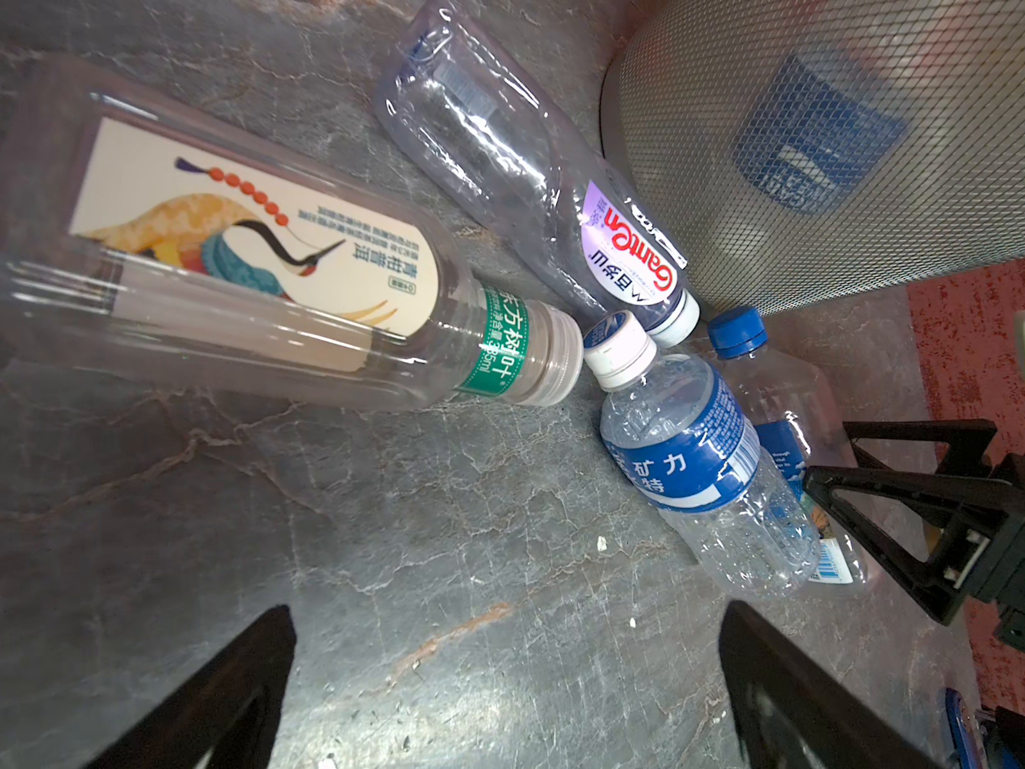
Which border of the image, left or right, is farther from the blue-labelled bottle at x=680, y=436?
left
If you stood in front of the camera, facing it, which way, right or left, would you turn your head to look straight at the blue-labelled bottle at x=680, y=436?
left
